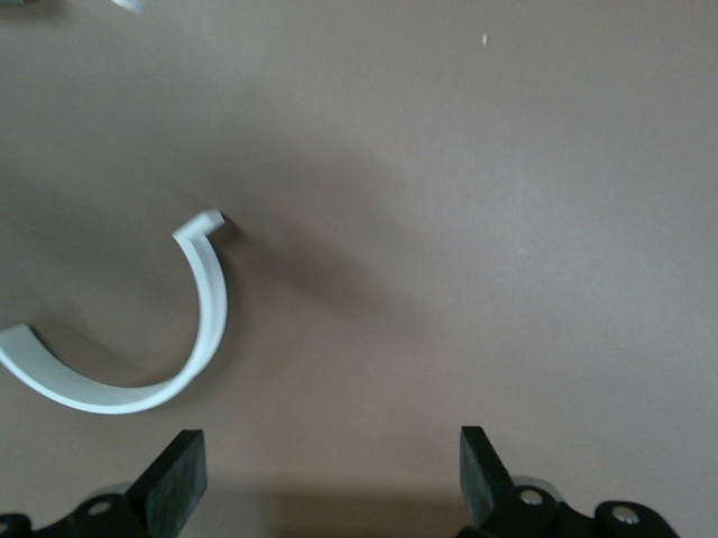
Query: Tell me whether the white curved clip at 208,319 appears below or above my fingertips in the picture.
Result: Above
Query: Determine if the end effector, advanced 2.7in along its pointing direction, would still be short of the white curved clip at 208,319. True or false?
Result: True
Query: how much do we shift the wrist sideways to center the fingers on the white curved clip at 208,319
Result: Left by 0.090m
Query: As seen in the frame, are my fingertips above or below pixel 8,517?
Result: Above
